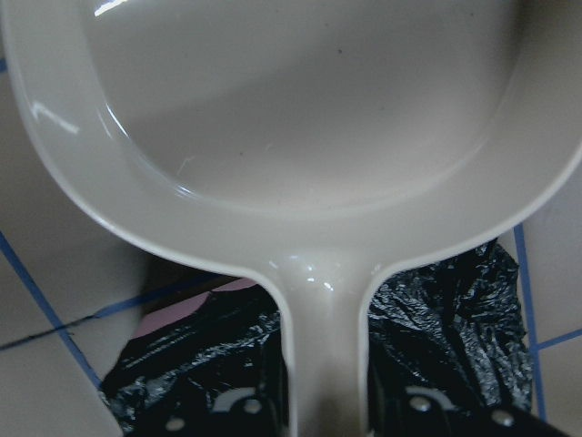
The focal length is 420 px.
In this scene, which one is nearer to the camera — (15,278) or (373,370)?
(373,370)

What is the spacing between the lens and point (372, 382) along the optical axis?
0.14m

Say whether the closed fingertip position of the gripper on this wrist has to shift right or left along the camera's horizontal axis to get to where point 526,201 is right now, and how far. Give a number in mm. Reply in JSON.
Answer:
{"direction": "right", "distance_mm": 71}

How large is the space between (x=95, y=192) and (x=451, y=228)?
0.460 feet

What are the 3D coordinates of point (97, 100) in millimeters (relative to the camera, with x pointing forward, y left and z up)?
(192, 88, 54)

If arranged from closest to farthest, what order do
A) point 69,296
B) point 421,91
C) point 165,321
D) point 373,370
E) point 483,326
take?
point 373,370 < point 421,91 < point 483,326 < point 165,321 < point 69,296

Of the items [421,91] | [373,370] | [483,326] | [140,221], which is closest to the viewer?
[373,370]

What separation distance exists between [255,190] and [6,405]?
0.45 metres

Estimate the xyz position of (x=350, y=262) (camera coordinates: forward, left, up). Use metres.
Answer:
(0.156, -0.022, -0.016)

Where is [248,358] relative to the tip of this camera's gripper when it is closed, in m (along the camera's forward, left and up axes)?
(0.167, 0.046, -0.049)

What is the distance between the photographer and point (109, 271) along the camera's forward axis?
1.354ft

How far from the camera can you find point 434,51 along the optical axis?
0.19 m

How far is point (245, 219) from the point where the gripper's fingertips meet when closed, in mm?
76

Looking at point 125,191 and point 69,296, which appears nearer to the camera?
point 125,191

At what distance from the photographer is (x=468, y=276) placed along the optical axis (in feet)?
1.08

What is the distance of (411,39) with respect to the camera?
19.1 centimetres

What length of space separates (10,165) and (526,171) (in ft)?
1.30

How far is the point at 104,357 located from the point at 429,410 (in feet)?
1.39

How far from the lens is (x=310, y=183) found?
200 mm

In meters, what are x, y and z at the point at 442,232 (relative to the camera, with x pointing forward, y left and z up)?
(0.160, -0.057, -0.005)

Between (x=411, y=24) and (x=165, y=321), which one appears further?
(x=165, y=321)

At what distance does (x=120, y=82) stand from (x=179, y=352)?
0.22 metres

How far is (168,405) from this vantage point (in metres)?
0.33

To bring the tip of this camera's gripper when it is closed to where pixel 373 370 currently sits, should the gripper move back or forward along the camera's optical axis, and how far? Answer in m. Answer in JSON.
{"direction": "back", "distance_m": 0.021}

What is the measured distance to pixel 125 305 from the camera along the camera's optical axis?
16.80 inches

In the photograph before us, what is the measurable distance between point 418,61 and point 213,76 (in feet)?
0.31

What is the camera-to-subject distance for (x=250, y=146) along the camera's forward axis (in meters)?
0.20
